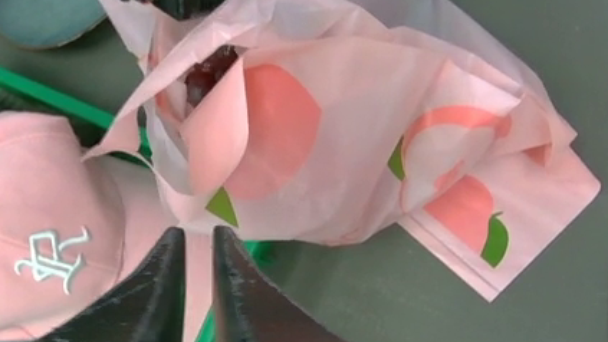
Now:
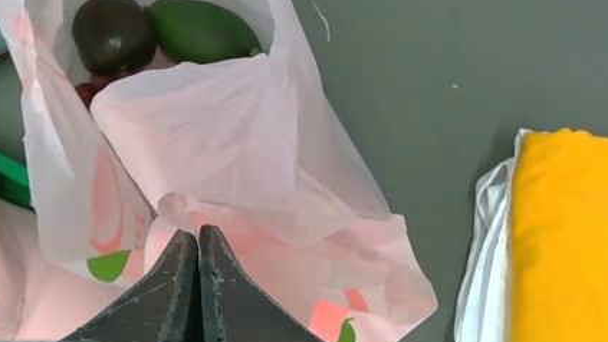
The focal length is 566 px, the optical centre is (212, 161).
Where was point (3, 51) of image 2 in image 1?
[105, 17]
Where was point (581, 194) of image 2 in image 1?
out of view
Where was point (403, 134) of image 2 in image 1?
[535, 30]
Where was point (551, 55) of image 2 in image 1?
out of view
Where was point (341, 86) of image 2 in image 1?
out of view
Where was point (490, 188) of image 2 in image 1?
out of view
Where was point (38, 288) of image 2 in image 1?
[137, 231]
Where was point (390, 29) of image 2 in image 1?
out of view
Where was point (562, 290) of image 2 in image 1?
out of view
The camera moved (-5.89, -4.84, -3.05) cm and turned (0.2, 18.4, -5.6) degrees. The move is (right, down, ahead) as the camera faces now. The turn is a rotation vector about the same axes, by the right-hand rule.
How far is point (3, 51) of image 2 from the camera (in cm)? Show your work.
Match in image 1: (105, 17)
Lens distortion: small
With the camera's turn undone = (105, 17) rotated by (-0.2, -18.4, 5.6) degrees = (-85, -18)
Parallax in x = -85 - 3 = -88 px
Pixels from centre = -85 - 212 = -297 px
Depth = (focal length * move right - pixels from centre * move ahead) / parallax = (566 * (-5.89) - (-297) * (-3.05)) / (-88) = (-3333.74 - 905.85) / (-88) = -4239.59 / (-88) = 48.2 cm
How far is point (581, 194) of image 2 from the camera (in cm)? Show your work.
Match in image 1: out of view, so can't triangulate
Estimated depth ≈ 37.1 cm
